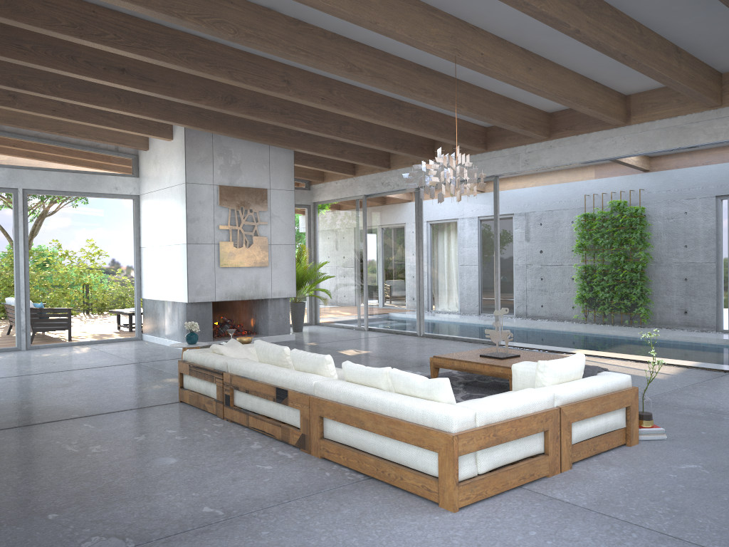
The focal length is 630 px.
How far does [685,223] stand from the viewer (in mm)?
11922

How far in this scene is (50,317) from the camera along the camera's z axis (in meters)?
10.8

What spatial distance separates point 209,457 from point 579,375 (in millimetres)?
2692

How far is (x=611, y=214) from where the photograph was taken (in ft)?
42.1

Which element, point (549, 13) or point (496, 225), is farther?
point (496, 225)

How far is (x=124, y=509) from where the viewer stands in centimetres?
352

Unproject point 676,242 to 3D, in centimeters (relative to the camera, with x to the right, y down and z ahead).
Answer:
(596, -59, 1205)

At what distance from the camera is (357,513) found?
3.42m

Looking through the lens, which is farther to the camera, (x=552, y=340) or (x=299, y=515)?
(x=552, y=340)

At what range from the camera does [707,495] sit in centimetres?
360

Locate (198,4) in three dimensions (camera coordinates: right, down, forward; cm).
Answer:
(-152, -247, 580)

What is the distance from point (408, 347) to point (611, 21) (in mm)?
5729

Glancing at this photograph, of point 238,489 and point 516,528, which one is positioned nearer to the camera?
point 516,528

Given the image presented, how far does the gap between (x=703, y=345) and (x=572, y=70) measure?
546cm

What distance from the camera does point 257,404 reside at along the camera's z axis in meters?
5.10

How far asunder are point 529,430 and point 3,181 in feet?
32.0

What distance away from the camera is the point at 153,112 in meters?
9.10

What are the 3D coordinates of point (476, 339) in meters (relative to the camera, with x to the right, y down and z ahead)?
(1.88, 1.10, 10.59)

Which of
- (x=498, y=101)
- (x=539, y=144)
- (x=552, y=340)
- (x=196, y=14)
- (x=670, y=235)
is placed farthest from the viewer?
(x=670, y=235)

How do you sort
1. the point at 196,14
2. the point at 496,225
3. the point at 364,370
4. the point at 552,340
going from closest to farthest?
1. the point at 364,370
2. the point at 196,14
3. the point at 496,225
4. the point at 552,340

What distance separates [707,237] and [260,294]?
820cm

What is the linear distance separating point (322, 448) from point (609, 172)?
1089cm

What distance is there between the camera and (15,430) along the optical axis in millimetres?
5274
